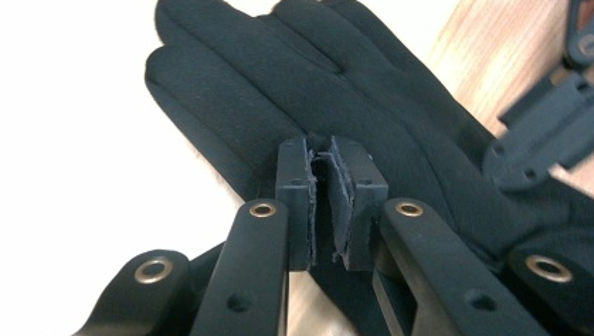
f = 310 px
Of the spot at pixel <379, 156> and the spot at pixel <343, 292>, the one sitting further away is the spot at pixel <379, 156>.
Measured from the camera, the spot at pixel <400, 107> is 13.4 centimetres away.
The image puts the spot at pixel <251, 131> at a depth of 12.0 centimetres.
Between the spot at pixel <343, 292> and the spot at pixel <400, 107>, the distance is 8.1 centimetres.
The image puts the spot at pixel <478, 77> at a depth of 15.9 centimetres.
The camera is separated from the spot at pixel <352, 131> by 12.8 centimetres.
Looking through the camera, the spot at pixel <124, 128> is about 13.2 centimetres away.
